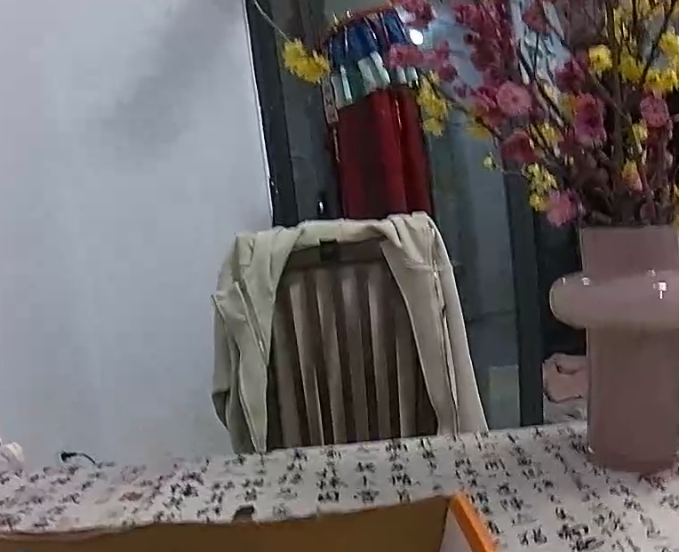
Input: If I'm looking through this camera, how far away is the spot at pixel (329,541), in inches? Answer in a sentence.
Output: The spot at pixel (329,541) is at a depth of 13.0 in.
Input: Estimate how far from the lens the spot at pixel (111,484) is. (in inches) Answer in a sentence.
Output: Looking through the camera, the spot at pixel (111,484) is about 23.3 in away.
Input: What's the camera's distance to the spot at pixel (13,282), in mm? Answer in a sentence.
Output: The spot at pixel (13,282) appears at a camera distance of 1441 mm.
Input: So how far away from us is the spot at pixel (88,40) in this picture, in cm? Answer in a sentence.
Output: The depth of the spot at pixel (88,40) is 181.9 cm.
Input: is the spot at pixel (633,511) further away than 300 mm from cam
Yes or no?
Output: Yes
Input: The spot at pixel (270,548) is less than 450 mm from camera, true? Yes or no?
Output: Yes
